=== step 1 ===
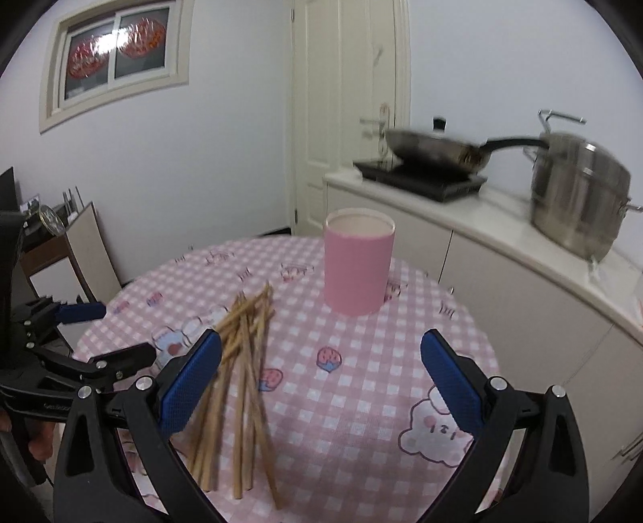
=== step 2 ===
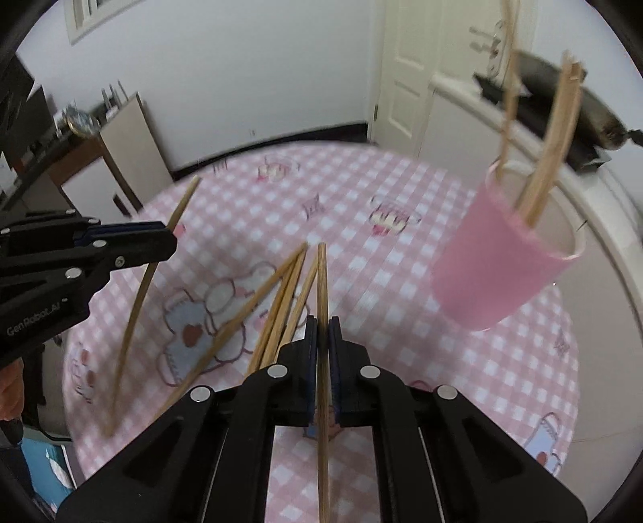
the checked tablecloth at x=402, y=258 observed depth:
212 mm
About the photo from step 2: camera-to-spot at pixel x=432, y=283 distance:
196 mm
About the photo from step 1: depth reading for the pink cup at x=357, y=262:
261 mm
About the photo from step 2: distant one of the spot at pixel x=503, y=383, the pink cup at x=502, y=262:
the spot at pixel x=503, y=383
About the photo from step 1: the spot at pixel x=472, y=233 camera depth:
386 mm
